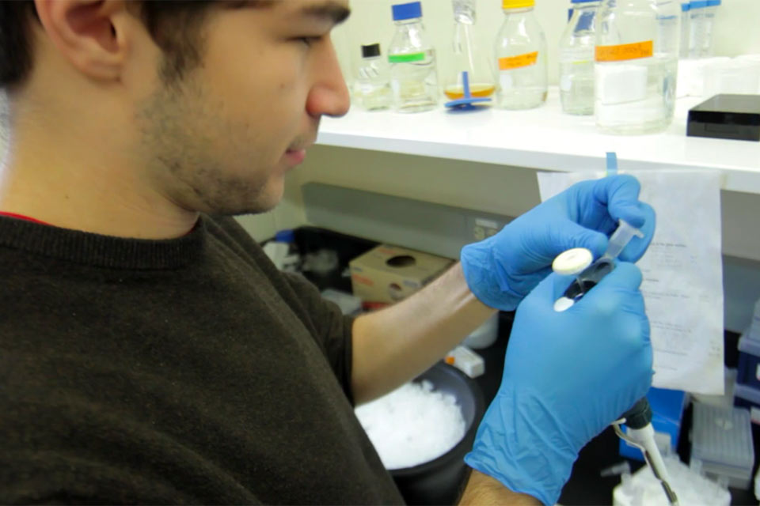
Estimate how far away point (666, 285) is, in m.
0.830
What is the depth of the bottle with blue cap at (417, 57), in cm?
119.9
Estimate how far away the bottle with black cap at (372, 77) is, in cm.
130.3
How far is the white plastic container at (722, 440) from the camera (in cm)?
87.2
